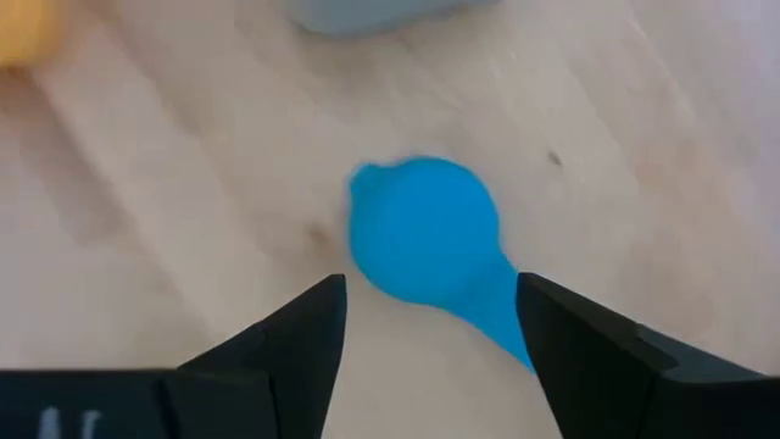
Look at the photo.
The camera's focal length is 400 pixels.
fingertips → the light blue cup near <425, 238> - 5.1 cm
